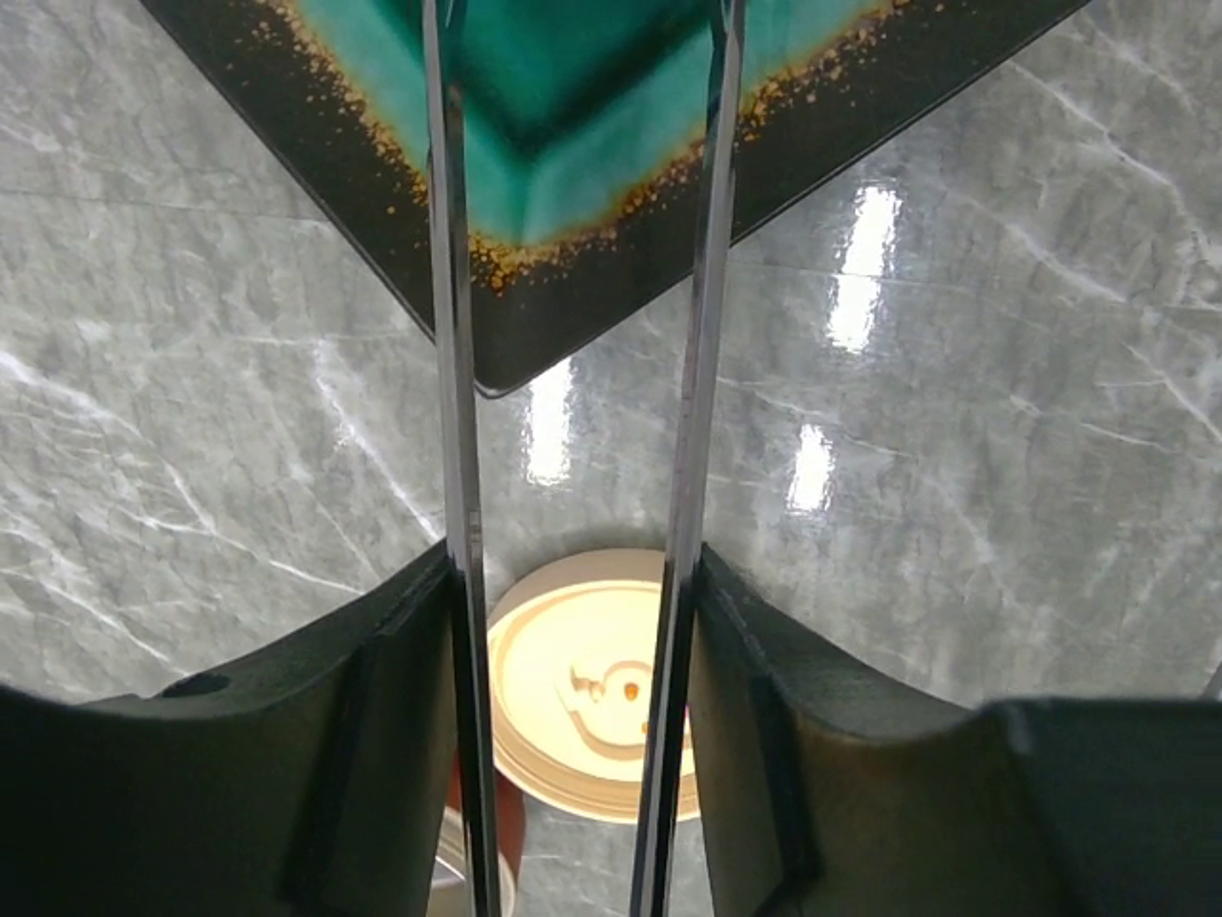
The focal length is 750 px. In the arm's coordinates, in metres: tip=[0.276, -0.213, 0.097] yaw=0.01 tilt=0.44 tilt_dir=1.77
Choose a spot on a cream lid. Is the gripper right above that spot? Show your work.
Cream lid: pixel (575, 631)
Spot straight below the gripper: (617, 395)
Gap right in the image ≈ -0.014 m
Gap up in the image ≈ -0.085 m
Image right, in the arm's axes = (cos(yaw), sin(yaw)) = (cos(0.01), sin(0.01)) = (1.000, 0.010)
Image up, in the arm's axes = (-sin(yaw), cos(yaw)) = (-0.010, 1.000)
Move = gap right × image right + gap up × image up = -0.014 × (1.000, 0.010) + (-0.085) × (-0.010, 1.000) = (-0.013, -0.085) m
Goal = tip + move = (0.276, -0.213) + (-0.013, -0.085) = (0.263, -0.298) m
Length of the move = √((-0.013)² + (-0.085)²) = 0.086 m
Lined up (within 0.02 m)? 0.086 ≥ 0.02, so no
